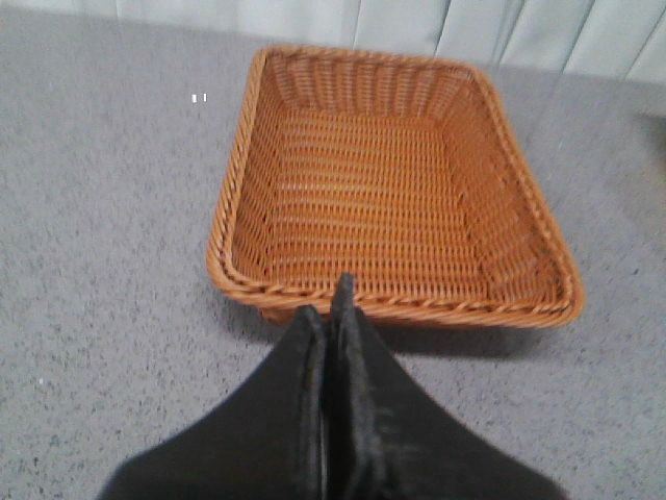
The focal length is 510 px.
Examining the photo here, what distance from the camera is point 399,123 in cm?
55.1

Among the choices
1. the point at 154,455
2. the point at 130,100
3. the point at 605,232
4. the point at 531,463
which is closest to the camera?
the point at 154,455

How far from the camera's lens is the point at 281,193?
44.5 centimetres

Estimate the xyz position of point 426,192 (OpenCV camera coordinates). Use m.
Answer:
(0.085, -0.032, 0.470)

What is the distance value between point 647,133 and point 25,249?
0.672m

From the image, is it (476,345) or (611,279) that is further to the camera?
(611,279)

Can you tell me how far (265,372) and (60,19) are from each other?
721 millimetres

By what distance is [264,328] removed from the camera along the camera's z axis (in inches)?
14.12

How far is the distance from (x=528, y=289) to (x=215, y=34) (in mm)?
522

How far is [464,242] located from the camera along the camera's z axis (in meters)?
0.428

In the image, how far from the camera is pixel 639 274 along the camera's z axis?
1.462ft

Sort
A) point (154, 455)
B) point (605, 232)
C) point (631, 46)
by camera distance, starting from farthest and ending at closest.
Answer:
1. point (631, 46)
2. point (605, 232)
3. point (154, 455)

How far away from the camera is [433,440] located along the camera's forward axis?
0.219ft

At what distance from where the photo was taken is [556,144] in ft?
1.914

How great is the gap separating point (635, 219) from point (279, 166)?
0.349 m

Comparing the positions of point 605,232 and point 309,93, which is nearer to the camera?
point 605,232

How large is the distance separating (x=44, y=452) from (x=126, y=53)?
47.3cm

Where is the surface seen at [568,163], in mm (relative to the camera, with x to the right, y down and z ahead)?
(255, -69, 558)

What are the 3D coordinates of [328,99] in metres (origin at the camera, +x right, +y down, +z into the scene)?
(-0.006, -0.138, 0.552)

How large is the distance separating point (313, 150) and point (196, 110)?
0.142 meters

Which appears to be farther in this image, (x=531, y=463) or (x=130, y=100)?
(x=130, y=100)

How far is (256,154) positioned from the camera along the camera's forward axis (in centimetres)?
42.5

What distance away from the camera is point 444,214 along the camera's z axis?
0.448 m
